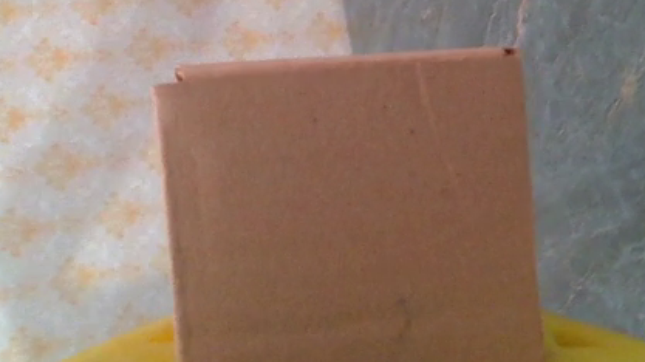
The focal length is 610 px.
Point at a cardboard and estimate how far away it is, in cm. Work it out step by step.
Pixel: (359, 334)
Edges: (175, 286), (535, 262)
Apparent span = √((535 − 175)² + (286 − 262)²) = 361 px
Real span ≈ 3.9 cm
Distance = focal length × real span ÷ apparent span = 610 × 3.9 ÷ 361 = 6.6 cm
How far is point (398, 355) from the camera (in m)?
0.07
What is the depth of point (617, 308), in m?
0.36
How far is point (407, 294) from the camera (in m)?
0.07
